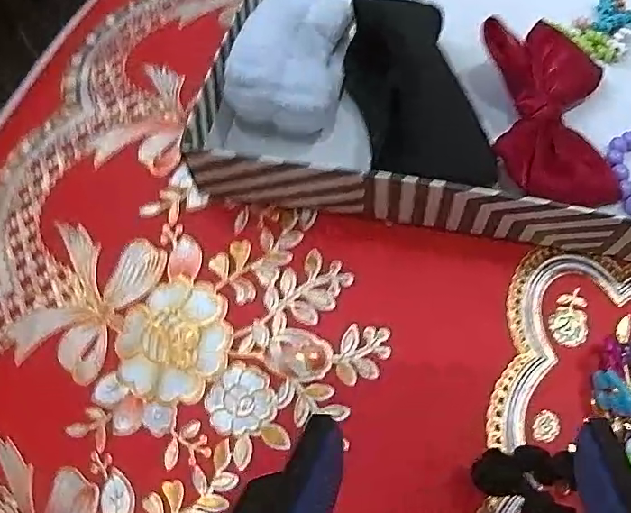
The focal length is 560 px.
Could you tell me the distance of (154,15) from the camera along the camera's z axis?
325mm

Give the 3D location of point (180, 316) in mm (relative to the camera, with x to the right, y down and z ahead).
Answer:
(-58, 24, 233)

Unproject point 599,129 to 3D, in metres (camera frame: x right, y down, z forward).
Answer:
(0.143, -0.069, 0.256)

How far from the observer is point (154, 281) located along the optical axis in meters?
0.241

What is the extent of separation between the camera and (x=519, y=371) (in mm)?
208

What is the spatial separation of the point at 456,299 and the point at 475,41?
0.156 metres

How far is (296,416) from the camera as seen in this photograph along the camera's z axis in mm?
210

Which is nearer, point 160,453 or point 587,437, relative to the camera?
point 587,437

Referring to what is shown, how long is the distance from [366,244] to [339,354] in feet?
0.164

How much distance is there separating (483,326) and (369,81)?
124mm

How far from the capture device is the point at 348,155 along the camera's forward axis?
257mm

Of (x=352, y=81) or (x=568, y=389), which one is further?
(x=352, y=81)

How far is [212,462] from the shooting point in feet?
0.673

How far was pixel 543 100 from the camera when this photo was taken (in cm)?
23.8

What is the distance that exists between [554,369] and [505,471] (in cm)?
5.3

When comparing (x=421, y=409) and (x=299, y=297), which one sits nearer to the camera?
(x=421, y=409)

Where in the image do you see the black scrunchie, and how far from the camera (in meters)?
(527, 490), 0.162 meters

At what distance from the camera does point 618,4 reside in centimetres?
28.8
